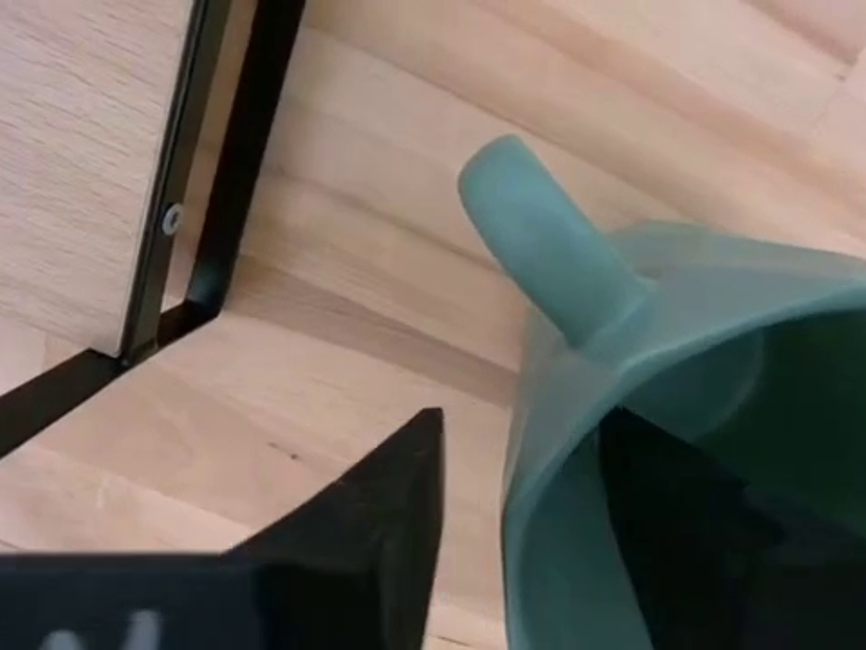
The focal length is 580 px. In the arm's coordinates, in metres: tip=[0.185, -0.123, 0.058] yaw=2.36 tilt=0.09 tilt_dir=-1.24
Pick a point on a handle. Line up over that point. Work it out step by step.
Handle: pixel (542, 237)
Going straight down, the gripper lands at: (529, 325)
Offset right in the picture ≈ 0.000 m
Offset up in the picture ≈ 0.038 m
Picture right, in the arm's axes = (cos(yaw), sin(yaw)) = (cos(2.36), sin(2.36)) = (-0.710, 0.704)
Picture up, in the arm's axes = (-sin(yaw), cos(yaw)) = (-0.704, -0.710)
Move = offset right × picture right + offset up × picture up = 0.000 × (-0.710, 0.704) + 0.038 × (-0.704, -0.710) = (-0.027, -0.027) m
New position = tip + move = (0.185, -0.123) + (-0.027, -0.027) = (0.158, -0.150) m
Length of the move = √((-0.027)² + (-0.027)²) = 0.038 m
Lined up to begin with (within 0.02 m)? 0.038 ≥ 0.02, so no
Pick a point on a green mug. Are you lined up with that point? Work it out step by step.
Green mug: pixel (749, 416)
Going straight down, the gripper lands at: (529, 325)
Offset right in the picture ≈ 0.061 m
Offset up in the picture ≈ -0.022 m
Picture right, in the arm's axes = (cos(yaw), sin(yaw)) = (cos(2.36), sin(2.36)) = (-0.710, 0.704)
Picture up, in the arm's axes = (-sin(yaw), cos(yaw)) = (-0.704, -0.710)
Move = offset right × picture right + offset up × picture up = 0.061 × (-0.710, 0.704) + (-0.022) × (-0.704, -0.710) = (-0.028, 0.059) m
New position = tip + move = (0.185, -0.123) + (-0.028, 0.059) = (0.157, -0.064) m
Length of the move = √((-0.028)² + 0.059²) = 0.065 m
Lined up (within 0.02 m)? 0.065 ≥ 0.02, so no
